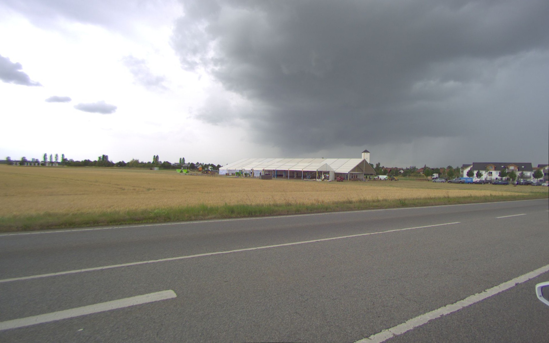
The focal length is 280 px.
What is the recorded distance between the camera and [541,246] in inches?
242

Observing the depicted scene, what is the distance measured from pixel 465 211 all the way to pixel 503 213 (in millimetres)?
1338

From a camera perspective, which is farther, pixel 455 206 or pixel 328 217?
pixel 455 206

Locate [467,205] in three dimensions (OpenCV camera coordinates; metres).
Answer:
(10.19, 1.66, 15.02)

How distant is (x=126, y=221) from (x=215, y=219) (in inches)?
103

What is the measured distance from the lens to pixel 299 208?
11.8 metres

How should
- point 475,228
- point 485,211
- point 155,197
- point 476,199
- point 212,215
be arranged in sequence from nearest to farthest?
point 475,228, point 212,215, point 485,211, point 155,197, point 476,199

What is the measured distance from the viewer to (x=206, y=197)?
15747 mm

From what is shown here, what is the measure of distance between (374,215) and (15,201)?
49.7ft

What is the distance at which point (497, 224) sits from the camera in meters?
9.02

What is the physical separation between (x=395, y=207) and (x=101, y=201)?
45.7 ft

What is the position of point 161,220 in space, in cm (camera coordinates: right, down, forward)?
(-359, 141, 876)

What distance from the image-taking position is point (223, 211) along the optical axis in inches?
403

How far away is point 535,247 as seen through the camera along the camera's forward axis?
6.13 metres

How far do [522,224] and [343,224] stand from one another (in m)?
6.07

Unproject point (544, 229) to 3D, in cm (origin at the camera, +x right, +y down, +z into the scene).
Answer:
(787, 159, 826)

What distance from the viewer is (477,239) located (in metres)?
6.83

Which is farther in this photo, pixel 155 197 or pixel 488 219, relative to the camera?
pixel 155 197

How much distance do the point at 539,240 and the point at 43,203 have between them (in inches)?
661

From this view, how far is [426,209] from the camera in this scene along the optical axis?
1325 cm

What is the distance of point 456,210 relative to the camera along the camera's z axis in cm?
1287

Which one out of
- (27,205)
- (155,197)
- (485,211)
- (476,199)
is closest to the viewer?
(27,205)

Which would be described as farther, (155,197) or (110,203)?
(155,197)
